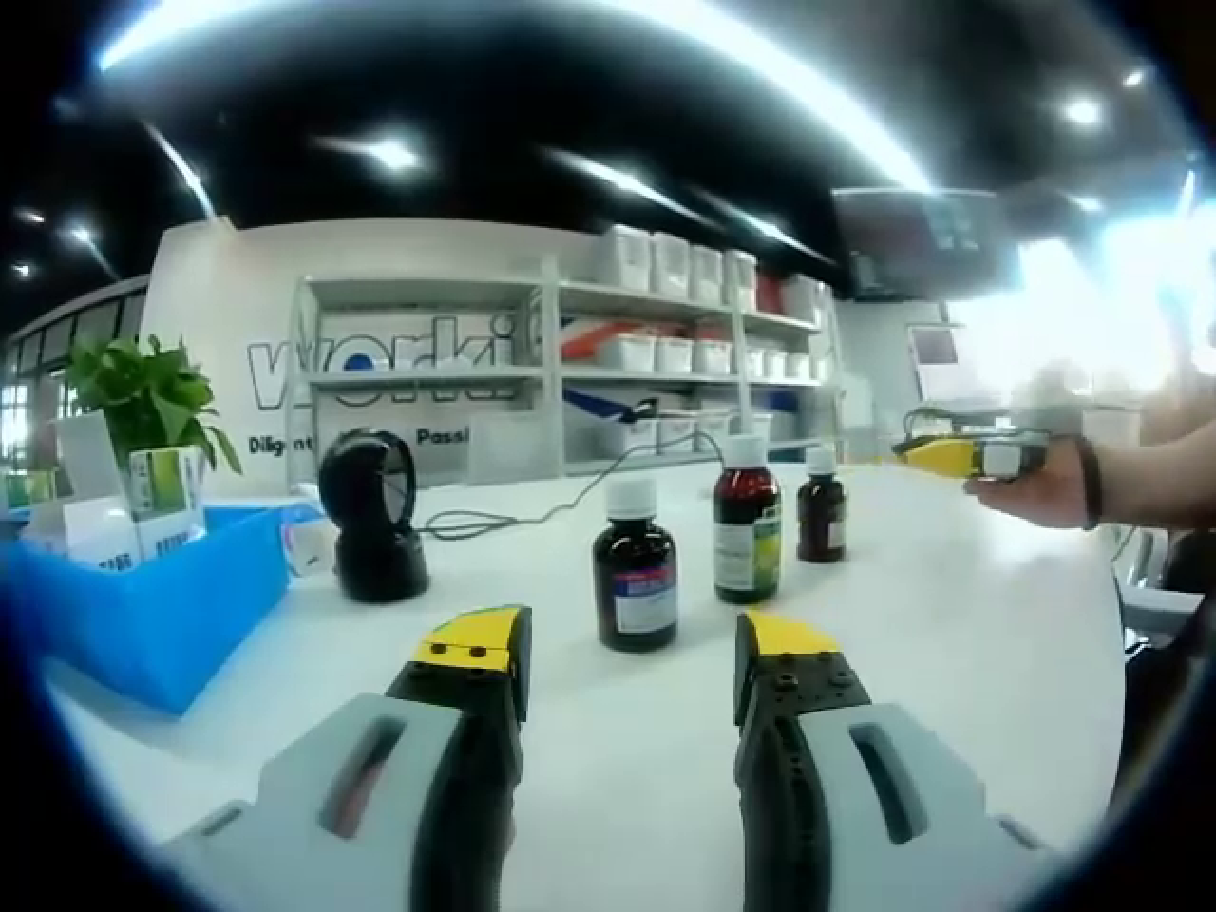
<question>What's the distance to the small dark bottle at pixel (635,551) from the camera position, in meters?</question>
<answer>0.201 m</answer>
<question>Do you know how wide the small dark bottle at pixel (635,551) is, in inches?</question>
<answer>1.7 in</answer>
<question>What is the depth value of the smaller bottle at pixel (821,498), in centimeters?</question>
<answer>31.0 cm</answer>
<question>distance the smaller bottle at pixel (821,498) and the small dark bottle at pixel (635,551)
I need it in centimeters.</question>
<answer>19.7 cm</answer>
